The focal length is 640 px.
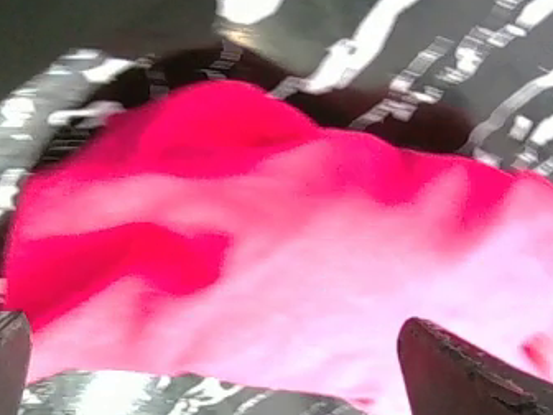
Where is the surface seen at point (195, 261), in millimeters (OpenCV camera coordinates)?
(-25, 16, 193)

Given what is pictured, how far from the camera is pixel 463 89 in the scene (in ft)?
0.884

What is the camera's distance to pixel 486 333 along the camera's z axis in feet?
0.938

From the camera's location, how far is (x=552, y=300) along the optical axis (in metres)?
0.300

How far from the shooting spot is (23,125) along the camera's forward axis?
190 millimetres

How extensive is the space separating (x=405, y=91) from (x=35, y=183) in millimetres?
143

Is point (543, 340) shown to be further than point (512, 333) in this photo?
Yes

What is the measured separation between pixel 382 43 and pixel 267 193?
8.0cm

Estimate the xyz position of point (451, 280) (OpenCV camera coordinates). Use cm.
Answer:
(6.5, 2.8, 24.4)

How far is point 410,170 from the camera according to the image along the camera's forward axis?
23.7cm

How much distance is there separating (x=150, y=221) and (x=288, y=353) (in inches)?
3.06

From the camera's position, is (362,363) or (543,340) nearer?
(362,363)

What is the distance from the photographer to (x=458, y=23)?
245 mm

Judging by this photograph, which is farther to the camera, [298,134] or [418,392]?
[298,134]

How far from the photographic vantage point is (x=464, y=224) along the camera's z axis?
0.788 feet

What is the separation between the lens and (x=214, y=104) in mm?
192

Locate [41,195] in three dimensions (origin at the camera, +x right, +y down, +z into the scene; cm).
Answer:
(-7.3, -0.4, 19.4)

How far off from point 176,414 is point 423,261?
0.553 feet

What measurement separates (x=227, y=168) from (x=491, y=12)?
12.9 cm

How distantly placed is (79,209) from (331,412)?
269mm

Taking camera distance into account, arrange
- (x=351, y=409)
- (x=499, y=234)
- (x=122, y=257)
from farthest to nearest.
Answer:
(x=351, y=409) → (x=499, y=234) → (x=122, y=257)

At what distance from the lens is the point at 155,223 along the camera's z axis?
0.621ft

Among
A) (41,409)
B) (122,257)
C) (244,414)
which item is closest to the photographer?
(122,257)
